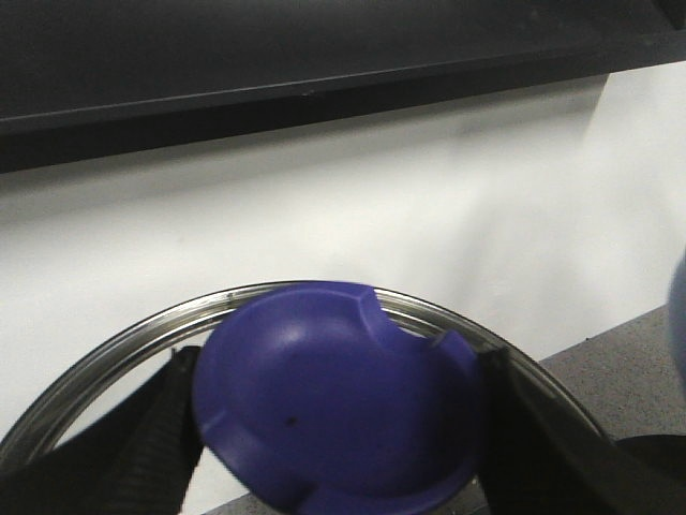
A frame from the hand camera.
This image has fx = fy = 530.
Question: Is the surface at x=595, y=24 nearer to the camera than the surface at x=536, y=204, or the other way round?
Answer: the surface at x=595, y=24

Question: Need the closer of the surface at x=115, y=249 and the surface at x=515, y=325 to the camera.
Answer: the surface at x=115, y=249

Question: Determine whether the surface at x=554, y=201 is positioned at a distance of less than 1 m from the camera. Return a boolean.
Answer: true

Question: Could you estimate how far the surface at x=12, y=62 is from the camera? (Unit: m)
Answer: 0.207 m

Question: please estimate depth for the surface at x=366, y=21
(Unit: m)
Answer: 0.275 m

